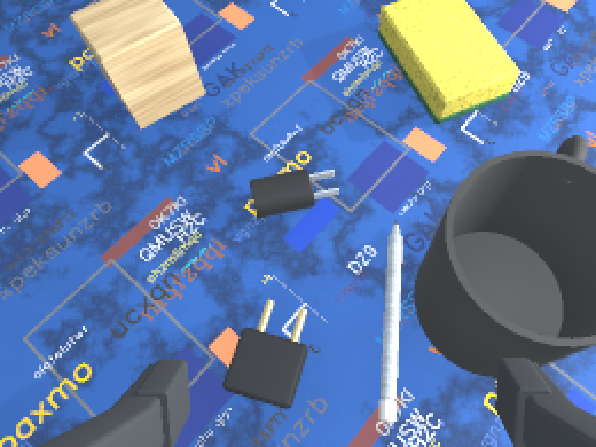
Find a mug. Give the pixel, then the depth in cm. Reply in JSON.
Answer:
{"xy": [535, 262], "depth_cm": 28.7}

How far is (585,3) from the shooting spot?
37.1cm

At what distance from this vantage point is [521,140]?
325 millimetres

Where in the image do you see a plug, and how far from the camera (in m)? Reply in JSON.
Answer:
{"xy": [267, 363], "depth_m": 0.265}

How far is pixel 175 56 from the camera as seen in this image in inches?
12.29

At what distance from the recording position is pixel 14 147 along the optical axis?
347mm

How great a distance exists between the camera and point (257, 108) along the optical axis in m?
0.348

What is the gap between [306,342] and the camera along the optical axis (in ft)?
0.926

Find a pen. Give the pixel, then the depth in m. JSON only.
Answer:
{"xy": [390, 328], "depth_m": 0.273}

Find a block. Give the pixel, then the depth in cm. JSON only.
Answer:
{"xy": [140, 51], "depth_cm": 29.5}

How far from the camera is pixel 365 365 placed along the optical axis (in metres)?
0.275

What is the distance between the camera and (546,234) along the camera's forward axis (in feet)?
0.884

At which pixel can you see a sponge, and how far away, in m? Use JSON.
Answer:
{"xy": [445, 53], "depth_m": 0.323}

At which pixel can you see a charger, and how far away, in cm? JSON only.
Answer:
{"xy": [287, 191], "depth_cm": 29.7}
